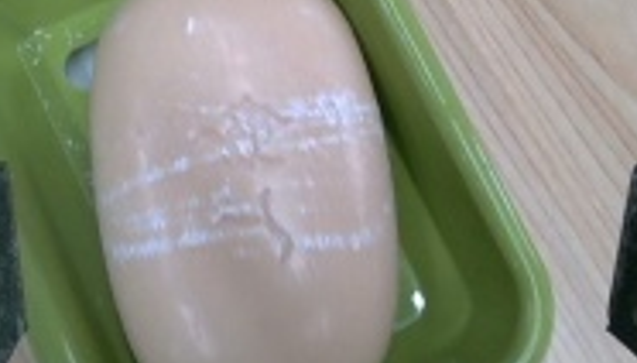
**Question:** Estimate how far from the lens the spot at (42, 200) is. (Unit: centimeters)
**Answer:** About 15.0 centimeters from the camera.

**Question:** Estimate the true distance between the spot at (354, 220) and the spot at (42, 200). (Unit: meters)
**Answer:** 0.065 meters or so.

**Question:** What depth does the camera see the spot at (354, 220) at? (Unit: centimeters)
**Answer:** Close to 13.6 centimeters.

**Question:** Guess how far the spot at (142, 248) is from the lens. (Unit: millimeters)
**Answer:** 133 millimeters from the camera.

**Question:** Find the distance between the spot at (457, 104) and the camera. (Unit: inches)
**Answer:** Roughly 5.7 inches from the viewpoint.

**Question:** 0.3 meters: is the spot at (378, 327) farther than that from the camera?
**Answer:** no

